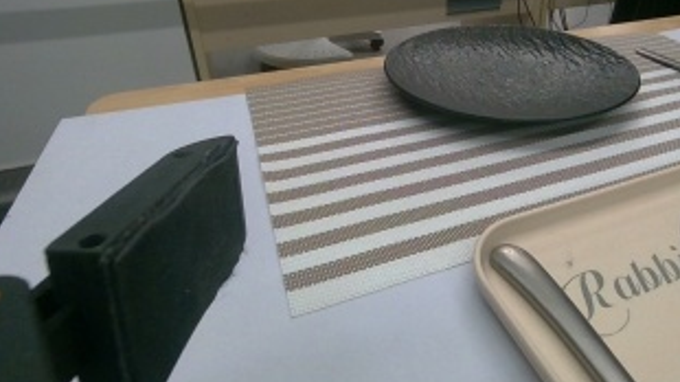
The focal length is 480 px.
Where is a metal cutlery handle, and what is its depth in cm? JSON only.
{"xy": [514, 262], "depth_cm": 21.9}
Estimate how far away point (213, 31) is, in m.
1.35
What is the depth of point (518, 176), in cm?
29.2
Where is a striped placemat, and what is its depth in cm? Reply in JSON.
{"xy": [391, 176], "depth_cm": 29.3}
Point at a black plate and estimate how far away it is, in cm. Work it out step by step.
Pixel: (492, 73)
Edges: (387, 74), (637, 74)
Apparent span = 637 - 387 = 250 px
True span ≈ 20.0 cm
Distance from the camera = focal length × true span / apparent span = 480 × 20.0 / 250 = 38.4 cm
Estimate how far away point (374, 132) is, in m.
0.34
